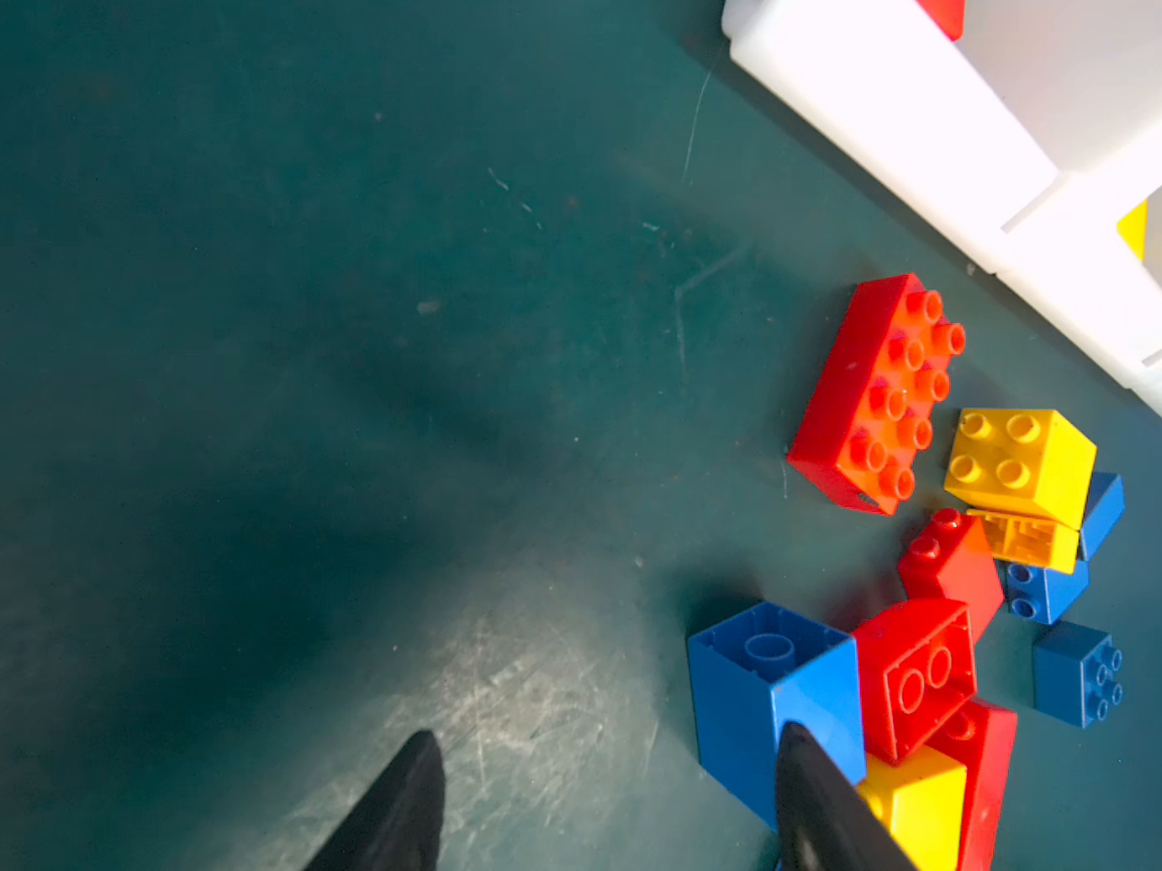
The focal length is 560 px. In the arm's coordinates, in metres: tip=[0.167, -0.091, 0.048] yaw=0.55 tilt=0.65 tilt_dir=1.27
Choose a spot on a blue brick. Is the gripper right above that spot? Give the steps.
Blue brick: pixel (762, 683)
Spot straight below the gripper: (510, 641)
Gap right in the image ≈ 0.051 m
Gap up in the image ≈ -0.010 m
Image right, in the arm's axes = (cos(yaw), sin(yaw)) = (cos(0.55), sin(0.55)) = (0.853, 0.523)
Image up, in the arm's axes = (-sin(yaw), cos(yaw)) = (-0.523, 0.853)
Move = gap right × image right + gap up × image up = 0.051 × (0.853, 0.523) + (-0.010) × (-0.523, 0.853) = (0.049, 0.018) m
Goal = tip + move = (0.167, -0.091) + (0.049, 0.018) = (0.216, -0.073) m
Distance to move = √(0.049² + 0.018²) = 0.052 m
Lined up (within 0.02 m)? 0.052 ≥ 0.02, so no
